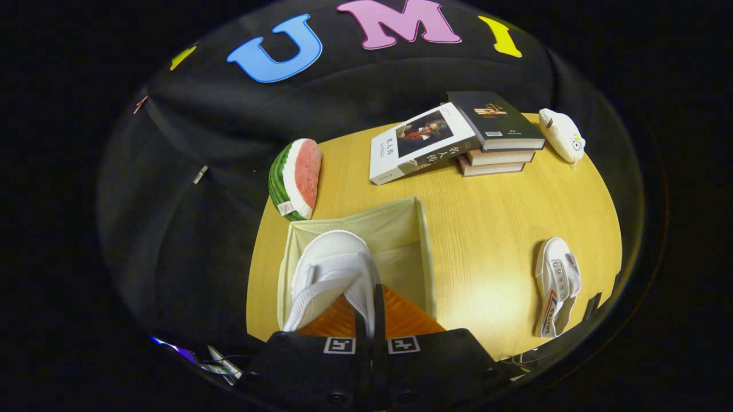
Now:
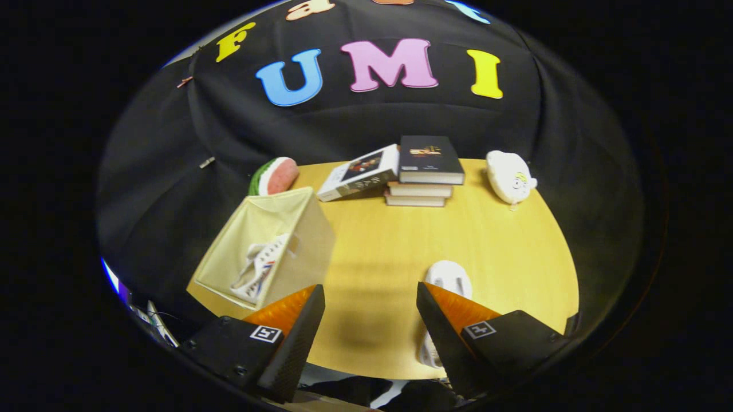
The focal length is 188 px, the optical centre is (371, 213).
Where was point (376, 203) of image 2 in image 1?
[448, 175]
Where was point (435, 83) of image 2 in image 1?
[459, 40]
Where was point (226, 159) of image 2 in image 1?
[221, 162]
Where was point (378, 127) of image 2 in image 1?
[404, 84]
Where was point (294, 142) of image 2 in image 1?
[302, 118]
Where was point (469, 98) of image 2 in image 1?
[494, 54]
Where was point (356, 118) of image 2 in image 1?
[376, 77]
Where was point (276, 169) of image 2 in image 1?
[298, 158]
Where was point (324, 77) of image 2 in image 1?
[323, 39]
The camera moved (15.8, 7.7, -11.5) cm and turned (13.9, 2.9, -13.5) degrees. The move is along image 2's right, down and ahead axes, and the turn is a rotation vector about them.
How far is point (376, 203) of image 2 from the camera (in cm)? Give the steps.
In image 1: (448, 175)
Lens distortion: too large to triangulate
Depth: about 54.2 cm
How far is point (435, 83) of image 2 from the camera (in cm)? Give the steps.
In image 1: (459, 40)
Lens distortion: too large to triangulate
Depth: about 53.1 cm
